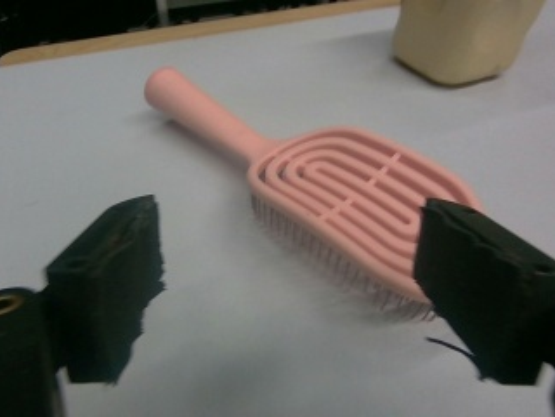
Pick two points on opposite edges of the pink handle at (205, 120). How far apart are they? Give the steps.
Real size ≈ 2.3 cm
Endpoints: (196, 133), (217, 103)
Size in the image = √((217 − 196)² + (133 − 103)²) = 37 px
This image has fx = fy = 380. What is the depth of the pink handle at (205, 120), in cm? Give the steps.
Distance = focal length × real size / size in the image = 380 × 2.3 / 37 = 23.6 cm
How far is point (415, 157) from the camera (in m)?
0.181
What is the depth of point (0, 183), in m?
0.230
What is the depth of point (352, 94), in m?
0.303
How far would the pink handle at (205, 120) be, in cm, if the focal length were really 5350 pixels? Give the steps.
Distance = focal length × real size / size in the image = 5350 × 2.3 / 37 = 332.6 cm
